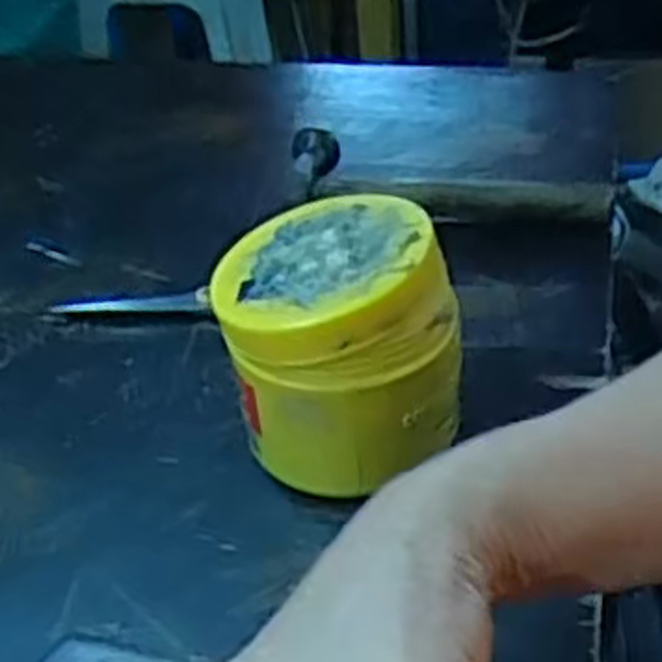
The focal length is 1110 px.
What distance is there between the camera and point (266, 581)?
43.9 cm

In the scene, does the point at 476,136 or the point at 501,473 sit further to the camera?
the point at 476,136

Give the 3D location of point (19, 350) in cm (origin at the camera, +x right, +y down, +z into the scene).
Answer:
(-15.8, 1.1, 57.7)

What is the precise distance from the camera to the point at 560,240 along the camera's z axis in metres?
0.599

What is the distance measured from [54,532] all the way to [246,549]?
85mm

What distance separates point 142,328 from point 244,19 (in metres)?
1.104

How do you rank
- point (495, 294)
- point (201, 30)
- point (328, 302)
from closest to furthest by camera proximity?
1. point (328, 302)
2. point (495, 294)
3. point (201, 30)

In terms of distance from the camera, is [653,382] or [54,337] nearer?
[653,382]

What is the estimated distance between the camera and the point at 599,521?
0.985ft

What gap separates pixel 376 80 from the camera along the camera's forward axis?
0.768 metres

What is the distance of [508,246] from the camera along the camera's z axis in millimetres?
599

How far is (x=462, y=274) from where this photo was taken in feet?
1.918

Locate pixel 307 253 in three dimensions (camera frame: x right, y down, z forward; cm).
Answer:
(-0.9, -2.9, 44.2)

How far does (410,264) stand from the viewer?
1.376ft

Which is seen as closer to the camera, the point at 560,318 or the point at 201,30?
the point at 560,318

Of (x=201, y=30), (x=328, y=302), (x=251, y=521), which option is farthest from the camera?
(x=201, y=30)

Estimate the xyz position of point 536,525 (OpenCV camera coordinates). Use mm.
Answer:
(55, 52, 291)

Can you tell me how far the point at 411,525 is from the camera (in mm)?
274

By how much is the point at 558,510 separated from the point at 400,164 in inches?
16.69

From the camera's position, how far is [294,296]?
42.5 cm

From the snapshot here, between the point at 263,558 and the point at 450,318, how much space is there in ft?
0.407

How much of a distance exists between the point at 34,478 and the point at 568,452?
284mm

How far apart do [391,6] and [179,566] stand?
187.6cm
